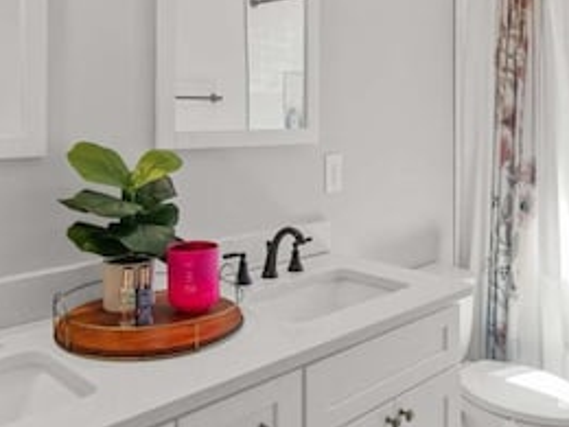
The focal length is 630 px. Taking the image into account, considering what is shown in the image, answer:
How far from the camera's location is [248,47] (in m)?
1.78

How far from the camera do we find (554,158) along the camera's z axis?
7.95 feet

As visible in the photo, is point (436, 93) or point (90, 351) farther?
point (436, 93)

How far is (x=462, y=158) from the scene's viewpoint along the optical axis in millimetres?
2649

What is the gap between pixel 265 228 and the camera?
189 cm

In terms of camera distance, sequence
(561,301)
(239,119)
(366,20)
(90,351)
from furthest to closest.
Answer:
1. (561,301)
2. (366,20)
3. (239,119)
4. (90,351)

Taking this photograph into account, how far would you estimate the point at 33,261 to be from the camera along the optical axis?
4.69 feet

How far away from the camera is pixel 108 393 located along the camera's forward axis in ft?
3.49

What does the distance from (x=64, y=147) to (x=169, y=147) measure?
10.6 inches

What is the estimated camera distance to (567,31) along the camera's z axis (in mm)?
3069

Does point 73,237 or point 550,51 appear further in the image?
point 550,51

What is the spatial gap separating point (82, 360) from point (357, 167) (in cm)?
124

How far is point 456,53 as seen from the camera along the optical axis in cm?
256

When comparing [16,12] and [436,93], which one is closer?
[16,12]

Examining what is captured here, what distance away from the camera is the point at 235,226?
181cm

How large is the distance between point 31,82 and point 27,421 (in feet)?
2.30

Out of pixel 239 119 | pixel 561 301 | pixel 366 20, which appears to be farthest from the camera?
pixel 561 301

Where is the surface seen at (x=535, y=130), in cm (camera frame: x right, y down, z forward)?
(99, -34, 245)

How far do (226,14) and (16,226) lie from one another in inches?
31.2

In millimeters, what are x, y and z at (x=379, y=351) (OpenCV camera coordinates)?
(218, 302, 1483)

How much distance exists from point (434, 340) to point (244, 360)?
2.11 feet

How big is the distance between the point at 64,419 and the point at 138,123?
781mm

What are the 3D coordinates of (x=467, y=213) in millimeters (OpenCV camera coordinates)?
(780, -15, 2686)
